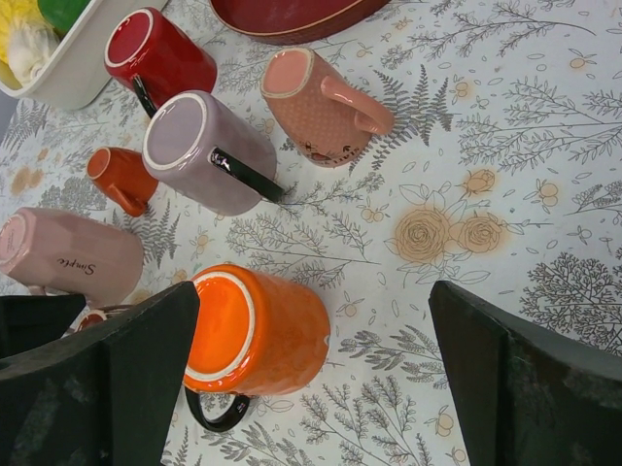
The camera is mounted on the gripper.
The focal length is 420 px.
The pale pink mug at pixel (64, 252) is the target; the vertical direction the lilac mug at pixel (210, 157) needs to travel in the image is down.
If the robot picked up the red cup, it would carry it to the red plate at pixel (279, 21) by moving it to the right in the frame.
To place the red plate at pixel (279, 21) at the pale pink mug at pixel (64, 252), the robot would have to move it horizontally to the left in the image.
